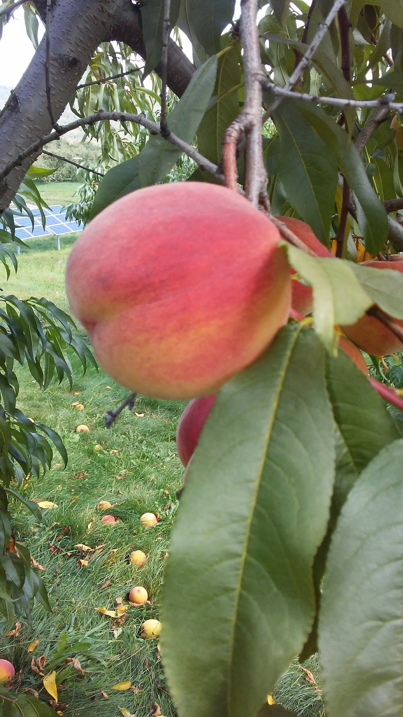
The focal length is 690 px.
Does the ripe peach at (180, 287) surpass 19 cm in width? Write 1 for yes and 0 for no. 0
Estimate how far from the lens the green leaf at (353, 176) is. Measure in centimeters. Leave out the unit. 35.9
